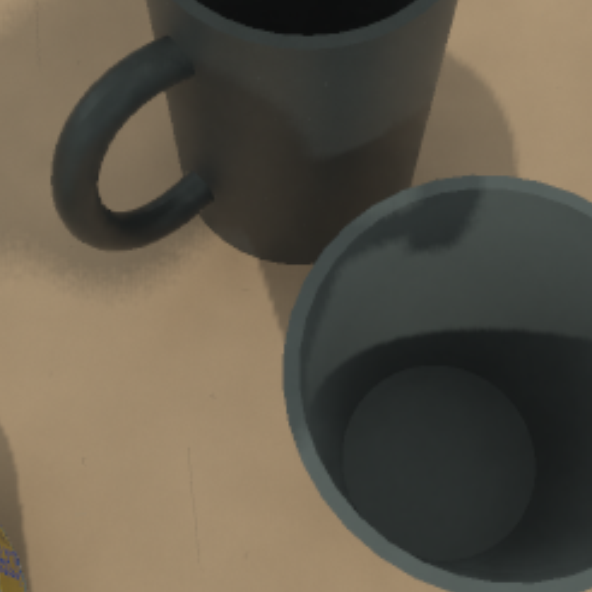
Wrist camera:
Query: The surface at column 143, row 126 — depth? I need it in centimeters. A rough figure will do. Digits only.
Result: 30
Query: ok so the surface at column 188, row 383 and the surface at column 564, row 246, which one is further away from the camera in this shot
Result: surface at column 188, row 383
Query: Could you check if the cup near column 494, row 386 is closer to the camera than 70 centimeters? (yes/no)
Result: Yes
Query: What's the camera's distance to the surface at column 95, row 133? I need it in centimeters. A rough figure will do. Digits only.
Result: 20
Query: Along the viewing direction, how far away is the surface at column 314, row 530? I need it in centimeters. A rough figure will do. Digits only.
Result: 26
Query: If you stretched a string from the cup near column 494, row 386 straight to the surface at column 188, row 383, how long would it be? I need it in centimeters. A rough figure will do. Digits only.
Result: 8
Query: Is the surface at column 212, row 37 out past 50 centimeters from the camera? (yes/no)
Result: No
Query: Between the surface at column 314, row 530 and the surface at column 95, row 133, what's the distance? I need it in centimeters. A rough figure will do. Digits only.
Result: 12
